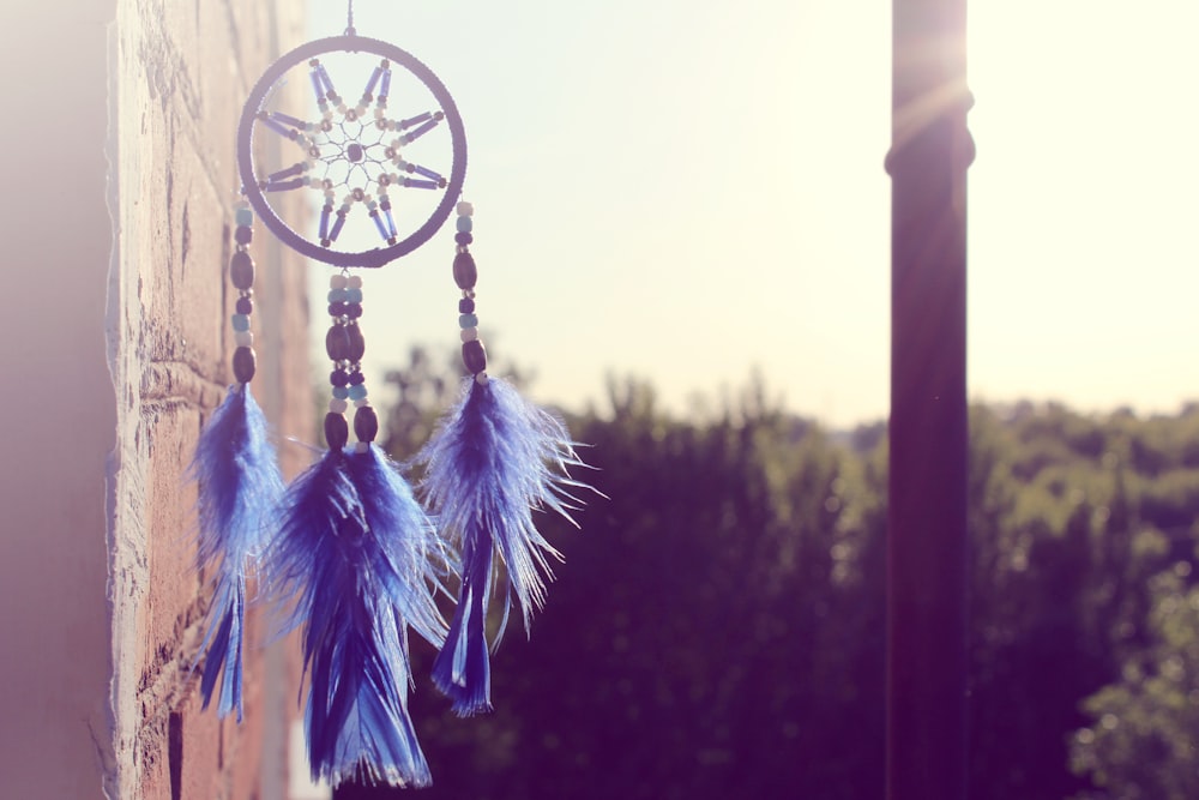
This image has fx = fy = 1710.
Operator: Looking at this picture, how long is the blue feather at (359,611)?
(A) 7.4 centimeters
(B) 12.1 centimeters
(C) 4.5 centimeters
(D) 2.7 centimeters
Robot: B
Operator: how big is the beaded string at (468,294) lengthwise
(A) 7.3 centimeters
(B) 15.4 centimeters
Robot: A
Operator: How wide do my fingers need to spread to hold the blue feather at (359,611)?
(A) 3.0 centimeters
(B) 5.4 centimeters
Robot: B
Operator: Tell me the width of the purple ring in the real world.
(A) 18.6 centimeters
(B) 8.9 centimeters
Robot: B
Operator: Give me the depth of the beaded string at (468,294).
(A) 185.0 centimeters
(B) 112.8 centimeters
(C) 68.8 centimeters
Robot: C
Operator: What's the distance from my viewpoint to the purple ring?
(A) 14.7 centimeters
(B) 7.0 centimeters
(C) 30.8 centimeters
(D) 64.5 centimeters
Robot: D
